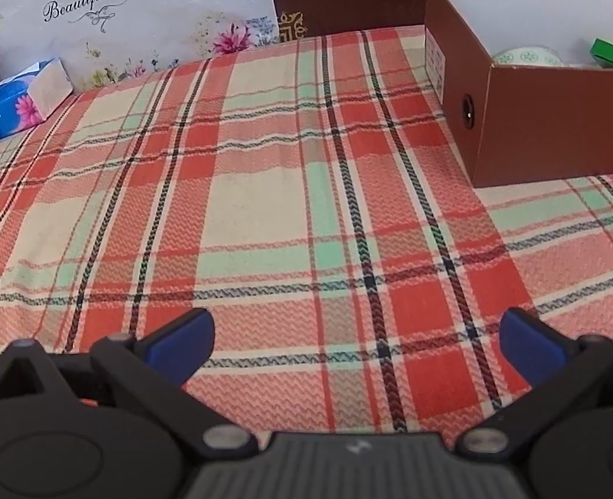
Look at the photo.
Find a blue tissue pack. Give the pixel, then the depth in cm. 23,99, 46.8 cm
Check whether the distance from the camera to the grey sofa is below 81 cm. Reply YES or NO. No grey sofa visible
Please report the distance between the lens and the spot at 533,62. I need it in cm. 24.5 cm
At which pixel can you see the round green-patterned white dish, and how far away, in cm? 529,55, 24.9 cm
